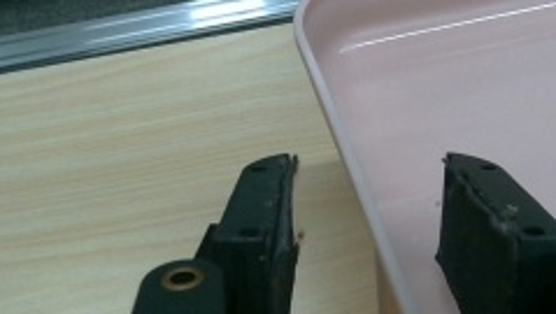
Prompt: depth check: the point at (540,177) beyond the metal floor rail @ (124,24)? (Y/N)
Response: N

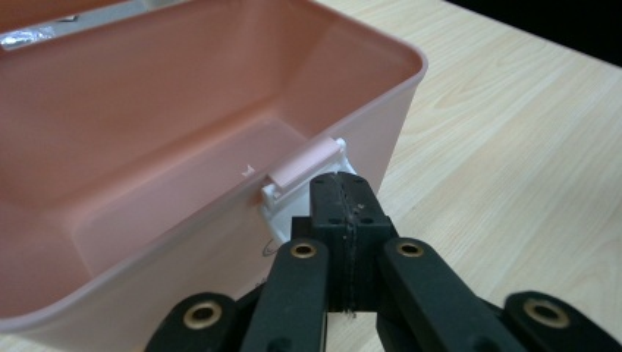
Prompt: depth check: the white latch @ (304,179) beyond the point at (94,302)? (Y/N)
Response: Y

